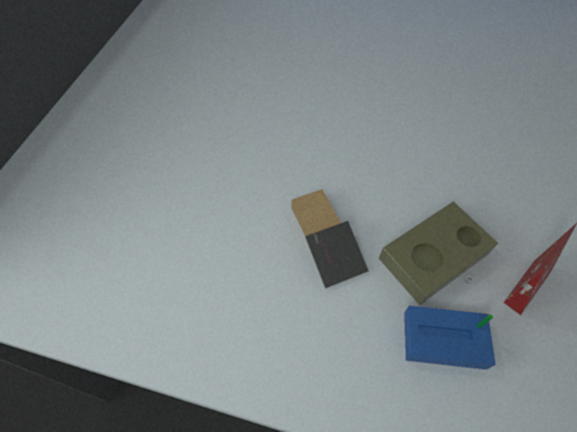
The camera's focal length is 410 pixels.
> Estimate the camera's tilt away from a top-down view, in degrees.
32
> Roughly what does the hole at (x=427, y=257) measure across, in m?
0.043
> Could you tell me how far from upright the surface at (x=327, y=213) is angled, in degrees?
90
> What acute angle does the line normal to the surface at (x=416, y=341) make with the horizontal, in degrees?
90
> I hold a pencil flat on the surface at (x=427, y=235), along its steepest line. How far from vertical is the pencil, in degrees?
90
